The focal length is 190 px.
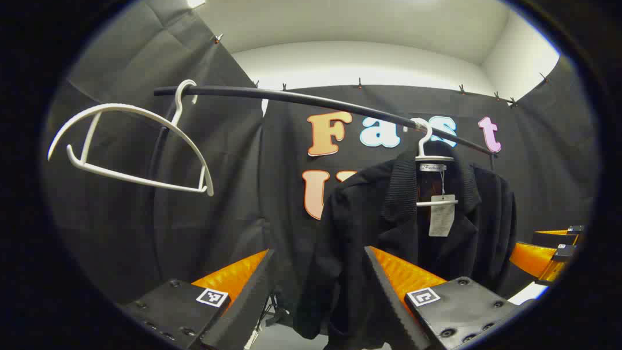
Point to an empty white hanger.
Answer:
[130, 141]

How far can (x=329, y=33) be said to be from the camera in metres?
1.75

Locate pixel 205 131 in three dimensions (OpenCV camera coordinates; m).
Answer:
(-0.529, -0.234, 0.787)

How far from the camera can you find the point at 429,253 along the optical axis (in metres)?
0.26

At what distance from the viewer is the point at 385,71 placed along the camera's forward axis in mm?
1615

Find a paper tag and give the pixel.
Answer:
(442, 217)

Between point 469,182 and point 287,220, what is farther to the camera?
point 287,220

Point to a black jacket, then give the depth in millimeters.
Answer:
(378, 228), 302 millimeters

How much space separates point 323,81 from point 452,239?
1531 mm

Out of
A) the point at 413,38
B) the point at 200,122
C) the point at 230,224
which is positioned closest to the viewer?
the point at 200,122

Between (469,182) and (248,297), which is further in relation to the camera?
(469,182)

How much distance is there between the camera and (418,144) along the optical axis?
31.3cm

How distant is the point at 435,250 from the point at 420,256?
0.103 ft

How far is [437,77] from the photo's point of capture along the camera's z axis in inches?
56.82

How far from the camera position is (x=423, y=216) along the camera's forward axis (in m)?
0.29

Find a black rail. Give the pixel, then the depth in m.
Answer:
[297,97], 0.286 m

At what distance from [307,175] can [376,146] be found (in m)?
0.45

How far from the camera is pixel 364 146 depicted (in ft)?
3.34

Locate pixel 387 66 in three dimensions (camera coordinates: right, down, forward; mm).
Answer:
(866, -1397, 1629)

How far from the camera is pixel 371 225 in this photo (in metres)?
0.31

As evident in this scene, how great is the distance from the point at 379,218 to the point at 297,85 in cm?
148.0
